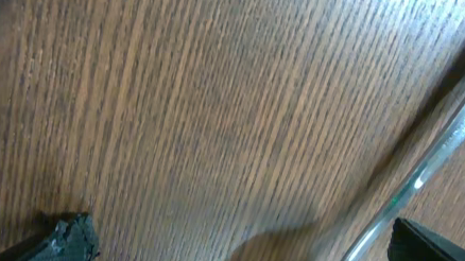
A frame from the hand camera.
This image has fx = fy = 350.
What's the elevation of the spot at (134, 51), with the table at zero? It's 0.0 inches up.
